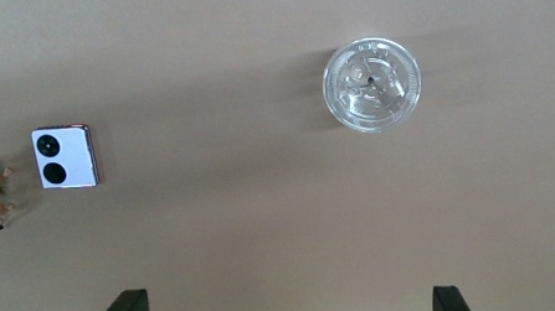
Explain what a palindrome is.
A palindrome is a word or phrase that reads the same forwards and backwards, such as 'level'.
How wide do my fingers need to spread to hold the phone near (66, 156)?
approximately 7.9 cm
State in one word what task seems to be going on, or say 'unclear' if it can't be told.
Unclear
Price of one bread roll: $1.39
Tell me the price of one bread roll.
$1.39
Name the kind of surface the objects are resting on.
A plain beige-grey surface
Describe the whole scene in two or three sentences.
A plain beige-grey surface is seen from above, with a clear round container or glass toward the upper right and a small pale device with two dark circles on the left. Part of a brownish object shows at the left edge. Two dark gripper tips poke in from the bottom edge.
